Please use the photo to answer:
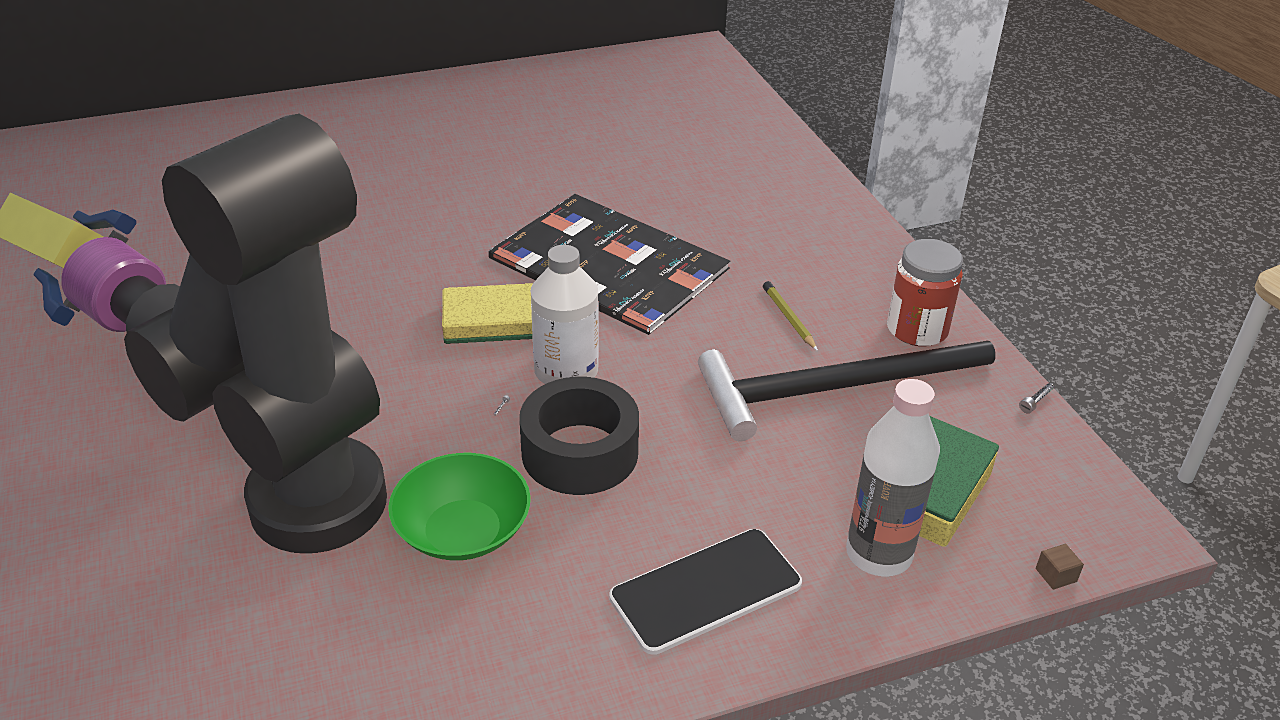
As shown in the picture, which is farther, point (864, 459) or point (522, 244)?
point (522, 244)

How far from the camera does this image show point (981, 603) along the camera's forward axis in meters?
1.021

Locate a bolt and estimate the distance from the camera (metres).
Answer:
[1031,402], 1.198 metres

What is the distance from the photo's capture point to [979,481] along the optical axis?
3.576ft

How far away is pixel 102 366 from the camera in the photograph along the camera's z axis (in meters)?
1.233

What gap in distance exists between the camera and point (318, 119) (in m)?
1.636

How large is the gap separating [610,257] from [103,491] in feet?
1.921

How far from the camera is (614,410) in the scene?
114.3cm

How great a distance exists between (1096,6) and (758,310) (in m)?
3.166

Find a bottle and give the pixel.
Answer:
(894, 483)

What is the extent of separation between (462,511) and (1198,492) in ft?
5.523

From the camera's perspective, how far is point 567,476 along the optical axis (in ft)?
3.589

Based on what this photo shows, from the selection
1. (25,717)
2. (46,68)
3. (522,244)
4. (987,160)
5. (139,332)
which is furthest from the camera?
(987,160)

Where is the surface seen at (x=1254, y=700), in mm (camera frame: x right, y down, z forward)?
(970, 537, 1906)

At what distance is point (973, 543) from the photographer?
3.520ft

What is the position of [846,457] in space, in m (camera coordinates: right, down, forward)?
(0.197, 0.093, 1.153)

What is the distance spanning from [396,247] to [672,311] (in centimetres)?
34.0

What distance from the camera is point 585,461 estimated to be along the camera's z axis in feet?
3.548

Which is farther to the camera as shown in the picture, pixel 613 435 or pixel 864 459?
pixel 613 435
